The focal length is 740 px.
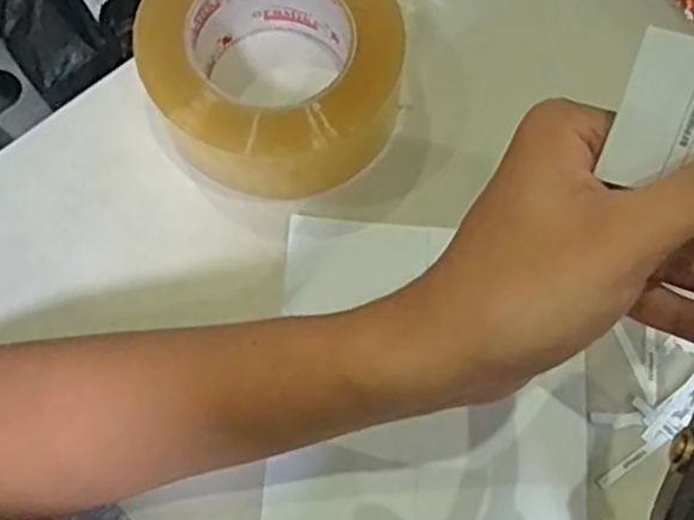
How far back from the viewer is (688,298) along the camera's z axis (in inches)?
9.58

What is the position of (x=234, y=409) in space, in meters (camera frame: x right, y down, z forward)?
(-0.037, 0.051, 0.249)

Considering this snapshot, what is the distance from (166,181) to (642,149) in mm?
256

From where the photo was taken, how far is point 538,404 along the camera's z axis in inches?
13.78

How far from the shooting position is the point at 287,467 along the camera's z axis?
0.342 m

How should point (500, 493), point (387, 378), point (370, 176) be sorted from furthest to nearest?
point (370, 176), point (500, 493), point (387, 378)

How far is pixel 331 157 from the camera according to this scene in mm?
382

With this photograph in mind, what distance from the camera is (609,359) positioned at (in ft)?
1.179

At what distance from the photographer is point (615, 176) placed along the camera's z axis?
0.217m

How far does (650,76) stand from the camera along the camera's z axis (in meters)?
0.207

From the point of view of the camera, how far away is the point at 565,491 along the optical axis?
0.336 metres

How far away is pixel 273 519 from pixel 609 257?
8.24 inches

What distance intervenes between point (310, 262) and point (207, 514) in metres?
0.129

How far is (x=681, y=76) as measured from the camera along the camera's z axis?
0.207 meters

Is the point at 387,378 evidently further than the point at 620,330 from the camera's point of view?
No

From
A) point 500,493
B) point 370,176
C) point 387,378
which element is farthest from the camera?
point 370,176

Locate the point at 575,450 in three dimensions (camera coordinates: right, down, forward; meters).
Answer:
(0.110, 0.092, 0.343)

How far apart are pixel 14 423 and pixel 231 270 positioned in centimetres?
13.0

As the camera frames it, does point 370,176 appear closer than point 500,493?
No

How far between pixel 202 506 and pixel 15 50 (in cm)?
93.8

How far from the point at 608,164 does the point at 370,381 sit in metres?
0.098

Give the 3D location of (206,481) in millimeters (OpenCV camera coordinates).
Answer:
(-65, 105, 343)

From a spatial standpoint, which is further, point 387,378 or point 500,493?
point 500,493
